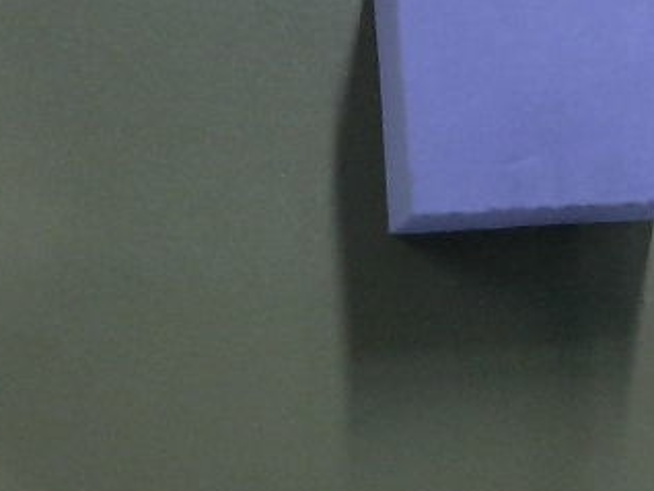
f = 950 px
### Farther one, the spot at pixel (437, 93) or the spot at pixel (42, 124)?
the spot at pixel (42, 124)

### Please compute the straight-line distance between the spot at pixel (311, 206) and the spot at pixel (426, 185).
~61mm

### How far away does the spot at pixel (64, 31) sit from the point where this was shot?
~207mm

